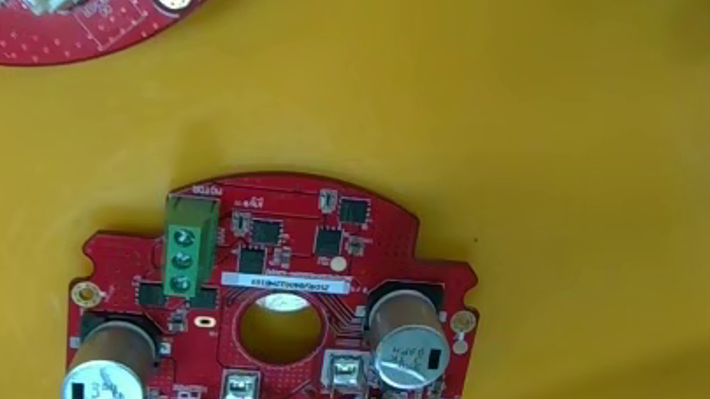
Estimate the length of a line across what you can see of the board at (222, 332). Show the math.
Actual size: about 9.3 cm
Endpoints: (69, 299), (462, 385)
Size in the image = sqrt((462 - 69)^2 + (385 - 299)^2) = 402 px
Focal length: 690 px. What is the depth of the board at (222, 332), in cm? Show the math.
Distance from the camera = focal length * actual size / size in the image = 690 * 9.3 / 402 = 16.0 cm
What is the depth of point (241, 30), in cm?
13.2
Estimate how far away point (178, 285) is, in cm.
13.7
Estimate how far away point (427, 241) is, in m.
0.159
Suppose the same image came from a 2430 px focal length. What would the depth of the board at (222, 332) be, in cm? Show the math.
Distance from the camera = focal length * actual size / size in the image = 2430 * 9.3 / 402 = 56.2 cm
